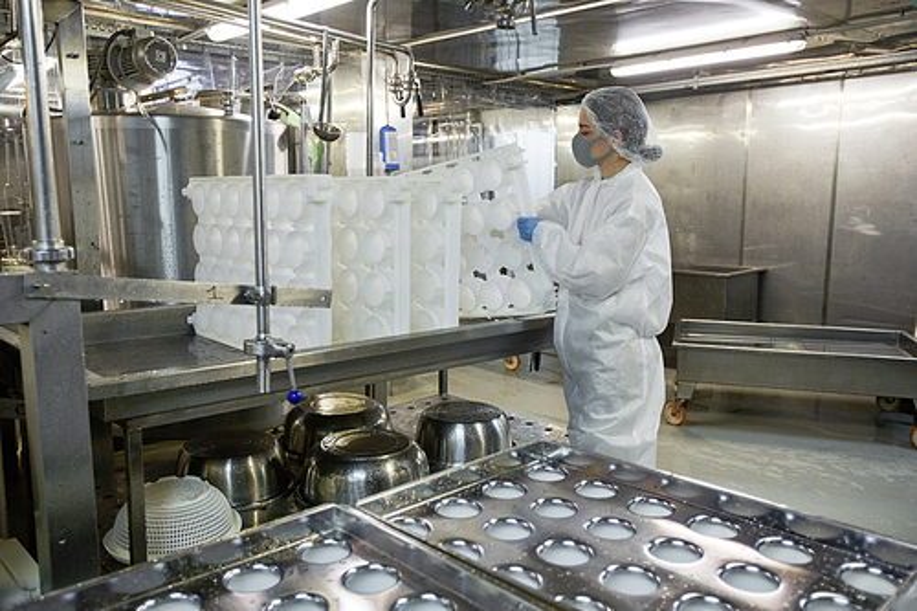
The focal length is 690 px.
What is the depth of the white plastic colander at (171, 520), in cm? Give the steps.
Endpoints: (102, 544), (229, 504)
Physical size ≈ 26.8 cm
Size in pixels = √((229 − 102)² + (544 − 504)²) = 133 px
Depth = focal length × physical size / size in pixels = 690 × 26.8 / 133 = 139.0 cm
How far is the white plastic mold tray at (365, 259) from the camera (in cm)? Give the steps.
Endpoints: (370, 176), (370, 339)
Physical size ≈ 37.3 cm
Size in pixels = 339 − 176 = 163 px
Depth = focal length × physical size / size in pixels = 690 × 37.3 / 163 = 157.9 cm
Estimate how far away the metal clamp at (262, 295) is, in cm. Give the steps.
Endpoints: (243, 294), (277, 294)
Physical size ≈ 5.1 cm
Size in pixels = 277 − 243 = 34 px
Depth = focal length × physical size / size in pixels = 690 × 5.1 / 34 = 103.5 cm
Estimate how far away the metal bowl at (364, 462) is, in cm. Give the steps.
Endpoints: (298, 493), (419, 445)
Physical size ≈ 27.9 cm
Size in pixels = √((419 − 298)² + (493 − 445)²) = 130 px
Depth = focal length × physical size / size in pixels = 690 × 27.9 / 130 = 148.1 cm
